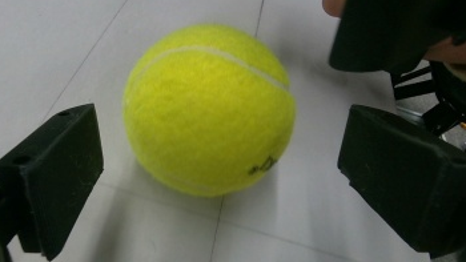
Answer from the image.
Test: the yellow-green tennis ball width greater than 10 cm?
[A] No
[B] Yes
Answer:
[A]
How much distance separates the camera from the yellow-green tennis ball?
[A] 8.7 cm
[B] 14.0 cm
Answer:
[A]
